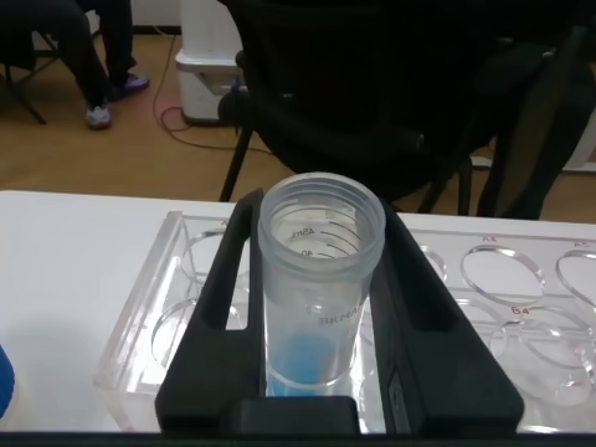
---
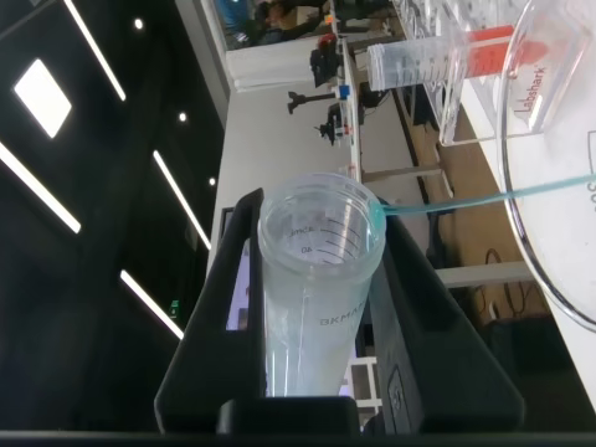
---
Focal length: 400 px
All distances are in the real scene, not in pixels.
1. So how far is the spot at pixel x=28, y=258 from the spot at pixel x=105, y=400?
155.9 cm
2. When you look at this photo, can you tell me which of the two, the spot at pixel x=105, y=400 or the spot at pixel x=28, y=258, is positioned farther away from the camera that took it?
the spot at pixel x=105, y=400
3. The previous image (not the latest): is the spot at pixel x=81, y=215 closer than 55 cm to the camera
yes
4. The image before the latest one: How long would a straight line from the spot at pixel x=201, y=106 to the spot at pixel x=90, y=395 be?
176.6 cm
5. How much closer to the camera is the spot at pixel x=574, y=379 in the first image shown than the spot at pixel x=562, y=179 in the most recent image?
9.7 cm
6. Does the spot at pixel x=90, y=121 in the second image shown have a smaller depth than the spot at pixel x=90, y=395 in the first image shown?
no
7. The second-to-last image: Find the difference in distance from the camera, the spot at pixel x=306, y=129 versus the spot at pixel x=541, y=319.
58.2 cm
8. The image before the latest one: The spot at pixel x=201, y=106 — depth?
180.1 cm
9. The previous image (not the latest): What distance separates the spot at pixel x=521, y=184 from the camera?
89.1 cm
